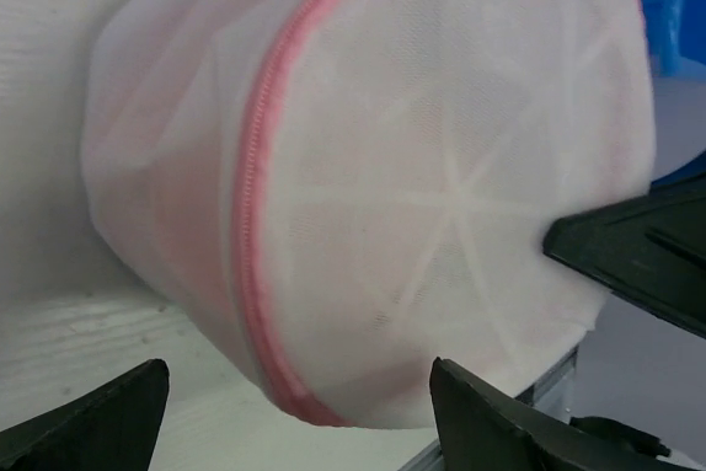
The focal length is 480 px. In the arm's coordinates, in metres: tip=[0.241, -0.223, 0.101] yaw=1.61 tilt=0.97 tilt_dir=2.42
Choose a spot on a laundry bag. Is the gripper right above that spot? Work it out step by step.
Laundry bag: at (338, 169)
Spot straight below the gripper: (304, 365)
Gap right in the image ≈ -0.012 m, ignoring height (the point only appears right of the landing spot because of the viewpoint)
Gap up in the image ≈ 0.059 m
Image right, in the arm's axes = (cos(yaw), sin(yaw)) = (cos(1.61), sin(1.61)) = (-0.039, 0.999)
Image up, in the arm's axes = (-sin(yaw), cos(yaw)) = (-0.999, -0.039)
Move = gap right × image right + gap up × image up = -0.012 × (-0.039, 0.999) + 0.059 × (-0.999, -0.039) = (-0.058, -0.014) m
New position = tip + move = (0.241, -0.223) + (-0.058, -0.014) = (0.183, -0.237) m
Distance to move = √((-0.058)² + (-0.014)²) = 0.060 m
Lined up (within 0.02 m)? 0.060 ≥ 0.02, so no
